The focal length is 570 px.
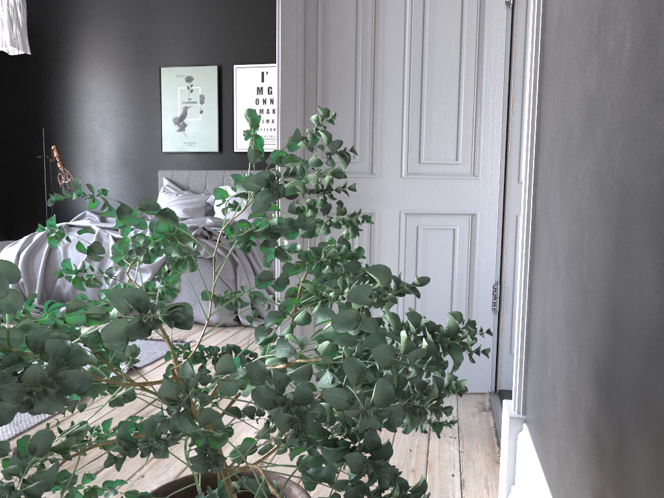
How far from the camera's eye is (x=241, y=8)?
7.03m

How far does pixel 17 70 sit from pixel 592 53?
8453 mm

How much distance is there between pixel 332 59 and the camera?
2664 millimetres

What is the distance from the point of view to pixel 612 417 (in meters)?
0.82

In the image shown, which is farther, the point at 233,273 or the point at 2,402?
the point at 233,273

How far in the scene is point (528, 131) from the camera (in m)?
1.61

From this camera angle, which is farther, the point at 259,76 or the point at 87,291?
the point at 259,76

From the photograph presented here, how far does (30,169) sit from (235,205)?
7.90 meters

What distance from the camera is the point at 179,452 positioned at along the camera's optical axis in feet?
7.09

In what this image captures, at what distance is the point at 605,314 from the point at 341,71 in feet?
6.80

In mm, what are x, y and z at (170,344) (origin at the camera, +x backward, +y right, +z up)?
(-1014, -285, -148)

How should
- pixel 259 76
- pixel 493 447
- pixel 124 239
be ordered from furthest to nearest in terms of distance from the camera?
pixel 259 76 > pixel 493 447 > pixel 124 239

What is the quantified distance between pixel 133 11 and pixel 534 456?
24.8ft

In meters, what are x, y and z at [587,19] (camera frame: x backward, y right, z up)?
(-1.06, 0.47, 0.44)

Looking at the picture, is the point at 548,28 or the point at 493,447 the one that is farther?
the point at 493,447

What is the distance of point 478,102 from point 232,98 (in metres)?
4.95

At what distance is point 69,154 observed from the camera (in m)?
7.68

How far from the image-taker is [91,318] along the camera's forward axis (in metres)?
0.94

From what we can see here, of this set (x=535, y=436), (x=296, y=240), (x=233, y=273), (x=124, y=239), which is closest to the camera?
(x=124, y=239)

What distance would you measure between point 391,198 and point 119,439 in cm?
218

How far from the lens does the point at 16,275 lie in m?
0.55

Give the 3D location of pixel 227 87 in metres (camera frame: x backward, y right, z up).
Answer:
(-7.17, -1.31, 2.16)

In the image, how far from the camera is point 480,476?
2.00 meters
